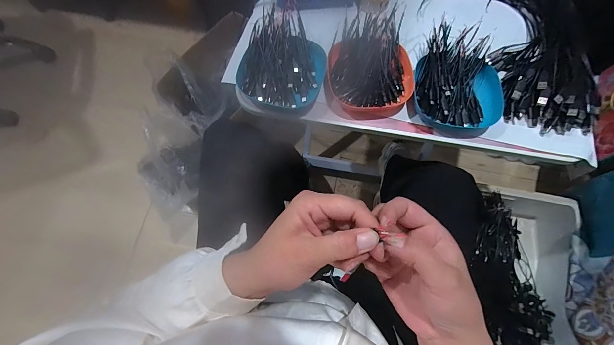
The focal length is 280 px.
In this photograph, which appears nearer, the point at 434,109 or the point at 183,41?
the point at 434,109

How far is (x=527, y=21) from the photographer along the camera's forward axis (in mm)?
532

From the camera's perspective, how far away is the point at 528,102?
45.7cm

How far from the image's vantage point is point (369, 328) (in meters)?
0.309

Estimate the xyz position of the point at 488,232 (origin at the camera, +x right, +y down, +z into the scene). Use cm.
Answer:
(46.5, 15.3, 72.2)

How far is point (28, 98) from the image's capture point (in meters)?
1.095

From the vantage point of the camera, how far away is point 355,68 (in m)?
0.472

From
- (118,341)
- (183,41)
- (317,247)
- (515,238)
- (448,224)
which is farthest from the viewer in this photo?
(183,41)

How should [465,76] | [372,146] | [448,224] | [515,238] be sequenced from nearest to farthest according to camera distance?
[448,224]
[465,76]
[515,238]
[372,146]

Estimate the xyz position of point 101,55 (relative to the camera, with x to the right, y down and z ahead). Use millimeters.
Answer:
(-908, -517, 1244)

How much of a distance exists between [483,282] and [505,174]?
457mm

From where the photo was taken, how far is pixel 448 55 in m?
0.468

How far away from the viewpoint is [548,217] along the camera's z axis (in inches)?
33.03

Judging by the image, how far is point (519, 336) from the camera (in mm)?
726

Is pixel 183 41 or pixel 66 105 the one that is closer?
pixel 66 105

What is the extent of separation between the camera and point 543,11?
0.537 metres

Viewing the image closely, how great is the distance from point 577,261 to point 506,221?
17.8 centimetres

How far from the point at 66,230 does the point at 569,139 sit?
4.803 ft

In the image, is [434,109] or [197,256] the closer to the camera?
[197,256]

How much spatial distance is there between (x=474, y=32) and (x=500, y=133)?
0.556ft

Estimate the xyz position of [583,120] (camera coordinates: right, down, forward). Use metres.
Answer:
(0.442, -0.083, 0.450)

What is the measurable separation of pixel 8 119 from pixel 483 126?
4.982 feet

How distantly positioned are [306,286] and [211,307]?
0.182m
